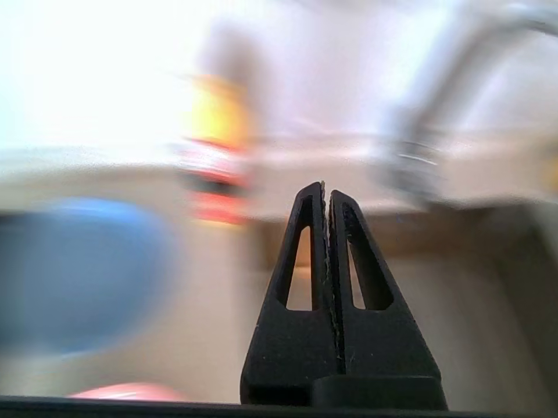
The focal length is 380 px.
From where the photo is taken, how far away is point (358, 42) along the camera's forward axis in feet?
1.410

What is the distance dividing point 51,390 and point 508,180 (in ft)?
2.411

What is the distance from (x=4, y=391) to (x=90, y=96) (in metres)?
0.347

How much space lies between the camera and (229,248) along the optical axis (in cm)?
53.2

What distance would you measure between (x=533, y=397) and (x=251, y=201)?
619 mm

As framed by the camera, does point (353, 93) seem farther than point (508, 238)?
No

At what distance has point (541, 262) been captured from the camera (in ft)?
2.111

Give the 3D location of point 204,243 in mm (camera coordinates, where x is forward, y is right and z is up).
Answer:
(532, -105, -49)

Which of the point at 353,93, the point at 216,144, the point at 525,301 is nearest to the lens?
the point at 216,144

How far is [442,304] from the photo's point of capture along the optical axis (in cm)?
74.6

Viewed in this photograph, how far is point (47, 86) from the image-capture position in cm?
42.7

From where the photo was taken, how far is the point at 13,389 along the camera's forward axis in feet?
1.366

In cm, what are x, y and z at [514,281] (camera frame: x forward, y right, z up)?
(70.0, 44.9, -13.9)

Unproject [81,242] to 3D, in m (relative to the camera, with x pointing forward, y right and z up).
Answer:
(0.511, -0.268, -0.045)

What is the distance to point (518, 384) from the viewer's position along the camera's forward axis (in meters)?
0.673

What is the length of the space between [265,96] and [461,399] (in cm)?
61.5

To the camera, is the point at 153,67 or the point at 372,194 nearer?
the point at 153,67

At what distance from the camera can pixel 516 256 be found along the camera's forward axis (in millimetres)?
695

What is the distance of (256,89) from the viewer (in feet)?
1.549

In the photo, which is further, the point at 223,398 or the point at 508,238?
the point at 508,238

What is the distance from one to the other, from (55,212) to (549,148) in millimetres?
826

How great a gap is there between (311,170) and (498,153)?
348mm

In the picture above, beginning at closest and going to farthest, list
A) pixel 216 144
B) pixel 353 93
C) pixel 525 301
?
pixel 216 144, pixel 353 93, pixel 525 301
